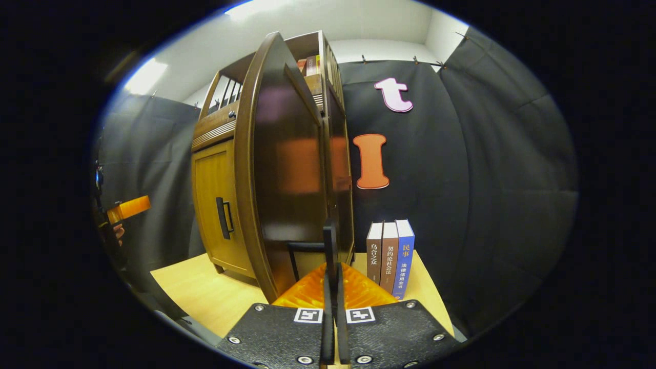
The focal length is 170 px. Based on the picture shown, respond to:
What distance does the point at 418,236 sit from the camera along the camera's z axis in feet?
2.522

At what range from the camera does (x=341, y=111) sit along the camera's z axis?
1.833ft

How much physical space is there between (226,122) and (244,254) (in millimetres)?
509

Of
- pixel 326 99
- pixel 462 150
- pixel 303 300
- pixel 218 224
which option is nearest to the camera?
pixel 303 300

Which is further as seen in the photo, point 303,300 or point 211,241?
point 211,241

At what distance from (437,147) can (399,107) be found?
0.328 metres

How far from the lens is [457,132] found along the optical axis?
668 mm

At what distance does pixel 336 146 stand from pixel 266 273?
0.396 metres

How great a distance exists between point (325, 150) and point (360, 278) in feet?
1.027

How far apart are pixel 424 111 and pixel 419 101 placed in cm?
7.8

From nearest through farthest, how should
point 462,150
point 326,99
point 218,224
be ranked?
1. point 326,99
2. point 218,224
3. point 462,150

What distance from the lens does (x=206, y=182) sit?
479 millimetres

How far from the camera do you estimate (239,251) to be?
463mm

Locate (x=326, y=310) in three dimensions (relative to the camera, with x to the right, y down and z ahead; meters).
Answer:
(-0.002, 0.074, 0.065)

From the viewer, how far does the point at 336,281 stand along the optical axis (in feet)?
0.336

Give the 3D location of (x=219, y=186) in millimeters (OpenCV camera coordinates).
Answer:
(-367, -7, 460)

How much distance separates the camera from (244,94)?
0.086 m

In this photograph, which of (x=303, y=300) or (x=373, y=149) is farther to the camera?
(x=373, y=149)

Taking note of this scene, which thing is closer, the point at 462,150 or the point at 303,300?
the point at 303,300

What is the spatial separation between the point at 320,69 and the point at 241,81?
588 mm

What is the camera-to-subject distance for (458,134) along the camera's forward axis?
0.666 m

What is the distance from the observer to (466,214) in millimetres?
669

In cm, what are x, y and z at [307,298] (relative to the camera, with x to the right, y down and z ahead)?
(-1.3, 7.6, 7.8)
